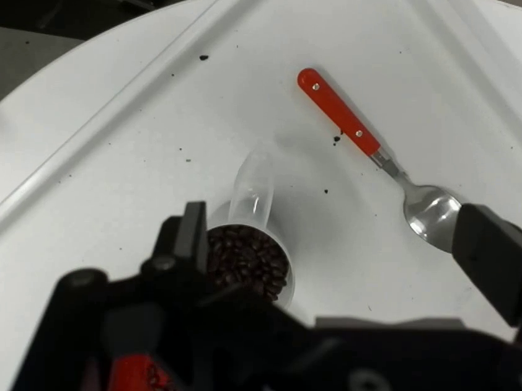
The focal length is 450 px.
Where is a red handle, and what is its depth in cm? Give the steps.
Location: (313, 85)
Endpoints: (301, 71), (376, 151)
Apparent size = √((376 − 301)² + (151 − 71)²) = 110 px
Real size ≈ 8.8 cm
Depth = focal length × real size / apparent size = 450 × 8.8 / 110 = 36.0 cm
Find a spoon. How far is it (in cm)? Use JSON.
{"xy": [431, 207], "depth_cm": 37.0}
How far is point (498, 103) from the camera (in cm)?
34.1
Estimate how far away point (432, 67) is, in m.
0.354
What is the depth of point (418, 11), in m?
0.337
